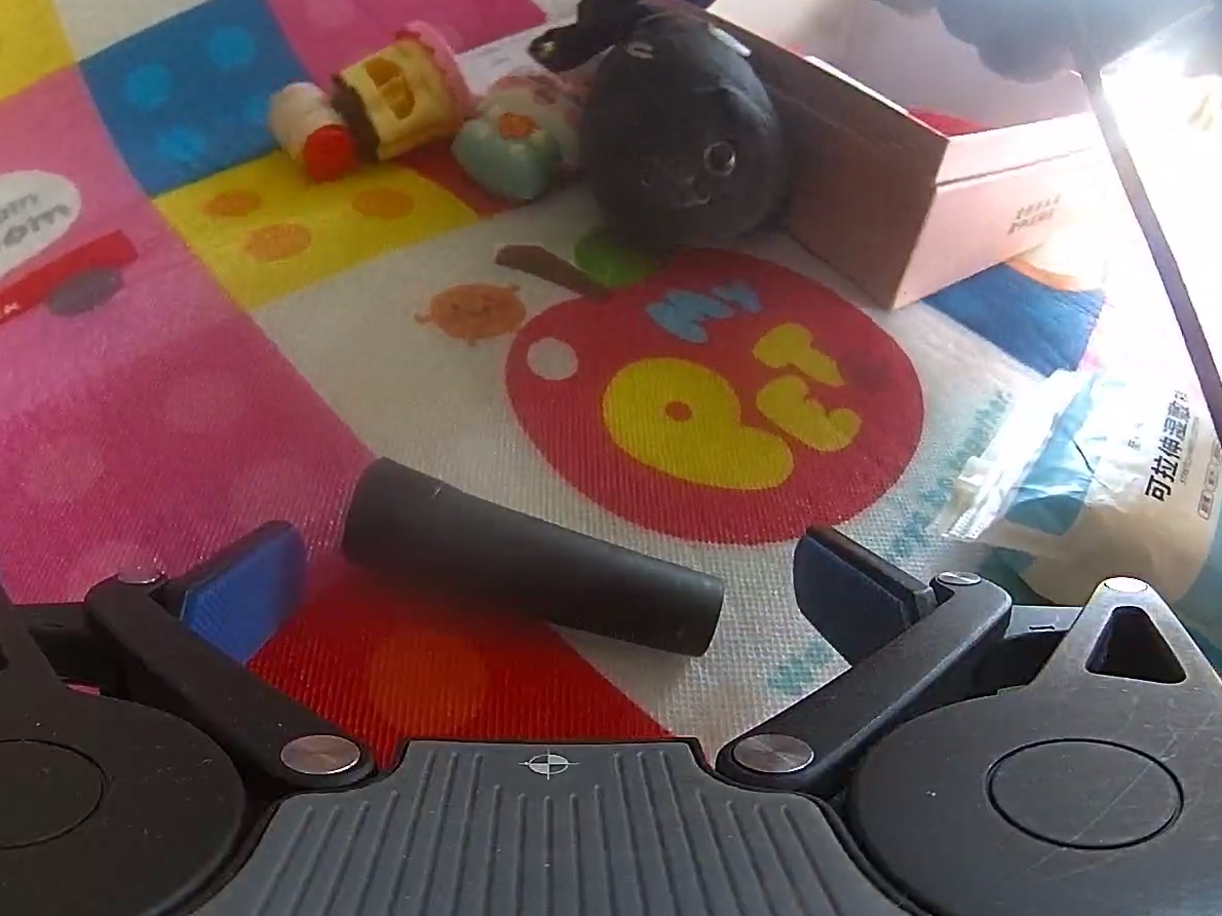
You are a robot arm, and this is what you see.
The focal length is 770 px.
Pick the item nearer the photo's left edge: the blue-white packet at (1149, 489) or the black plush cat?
The black plush cat.
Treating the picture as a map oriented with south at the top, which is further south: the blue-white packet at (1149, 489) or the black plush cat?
The black plush cat.
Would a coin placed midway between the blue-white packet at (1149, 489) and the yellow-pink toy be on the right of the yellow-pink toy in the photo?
Yes.
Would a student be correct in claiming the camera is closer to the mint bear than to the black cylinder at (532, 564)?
No.
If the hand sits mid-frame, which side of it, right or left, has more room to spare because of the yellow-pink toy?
Right.
